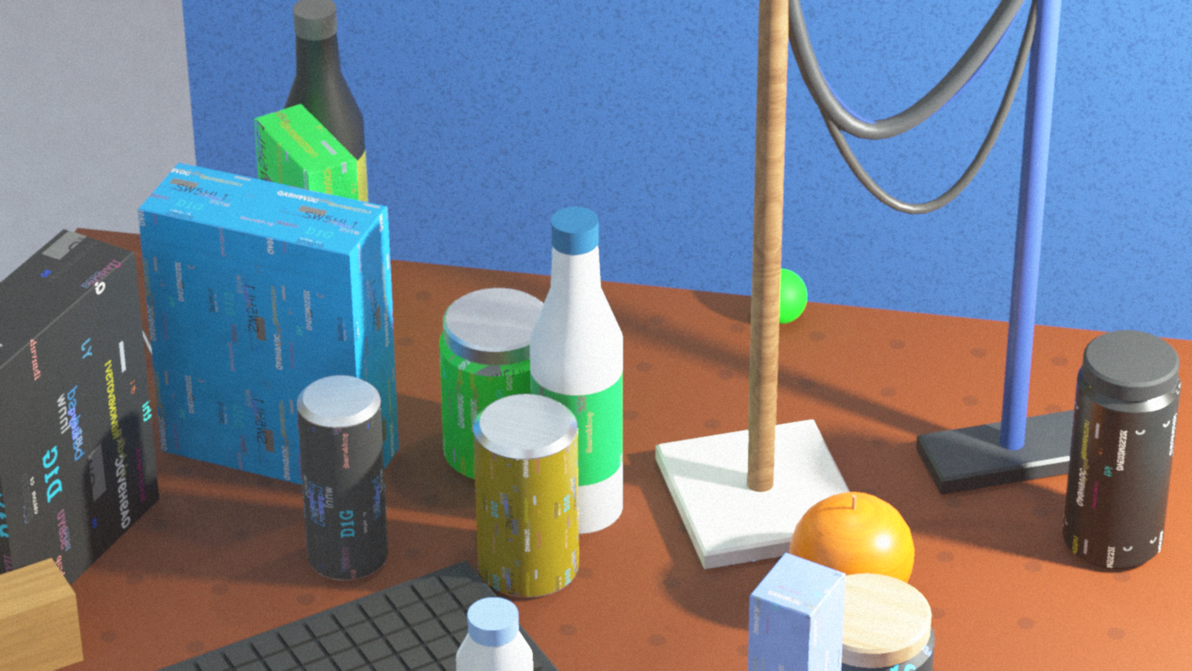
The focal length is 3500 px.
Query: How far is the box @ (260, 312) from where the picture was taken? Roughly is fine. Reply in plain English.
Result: 2.3 m or so.
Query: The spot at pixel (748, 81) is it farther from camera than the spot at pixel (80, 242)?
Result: Yes.
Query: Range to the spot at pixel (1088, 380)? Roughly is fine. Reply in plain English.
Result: Somewhere near 2.2 m.
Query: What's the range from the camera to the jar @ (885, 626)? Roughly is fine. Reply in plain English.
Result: 2.1 m.
